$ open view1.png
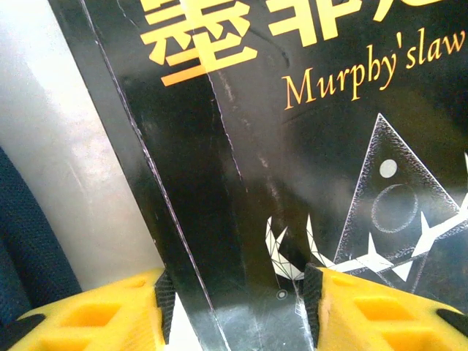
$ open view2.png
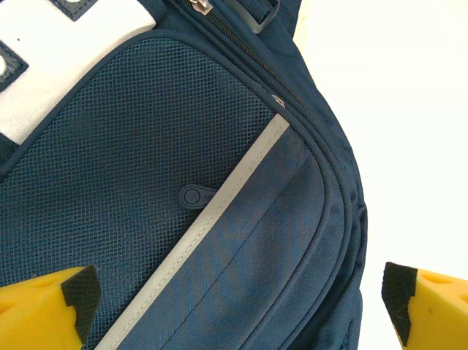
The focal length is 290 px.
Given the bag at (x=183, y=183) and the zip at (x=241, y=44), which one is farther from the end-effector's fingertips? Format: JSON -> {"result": "zip"}
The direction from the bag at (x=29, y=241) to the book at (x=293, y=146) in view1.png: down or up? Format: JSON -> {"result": "up"}
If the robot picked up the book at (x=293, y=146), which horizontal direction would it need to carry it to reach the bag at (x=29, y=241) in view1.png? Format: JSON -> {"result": "left"}
